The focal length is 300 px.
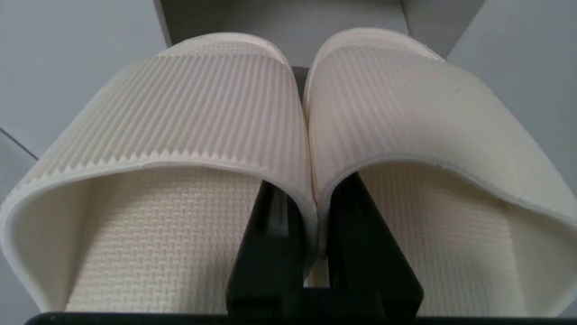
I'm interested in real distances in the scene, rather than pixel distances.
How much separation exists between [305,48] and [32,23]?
26.2 centimetres

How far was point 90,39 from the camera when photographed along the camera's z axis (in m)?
0.250

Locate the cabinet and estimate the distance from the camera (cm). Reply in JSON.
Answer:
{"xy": [279, 16], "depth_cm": 37.3}

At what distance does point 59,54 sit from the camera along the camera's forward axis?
0.265m

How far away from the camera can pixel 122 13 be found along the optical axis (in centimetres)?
23.0

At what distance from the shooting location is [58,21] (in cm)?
23.8

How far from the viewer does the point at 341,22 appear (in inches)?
14.82

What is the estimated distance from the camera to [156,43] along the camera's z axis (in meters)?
0.251

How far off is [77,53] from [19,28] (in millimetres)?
42

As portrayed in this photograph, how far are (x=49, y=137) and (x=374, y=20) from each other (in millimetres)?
447

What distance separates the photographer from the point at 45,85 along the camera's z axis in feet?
0.975

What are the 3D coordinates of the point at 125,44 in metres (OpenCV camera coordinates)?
(-0.139, -0.102, 0.254)

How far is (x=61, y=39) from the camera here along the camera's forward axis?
0.825 feet

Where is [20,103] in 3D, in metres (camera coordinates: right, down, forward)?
(-0.293, -0.065, 0.322)
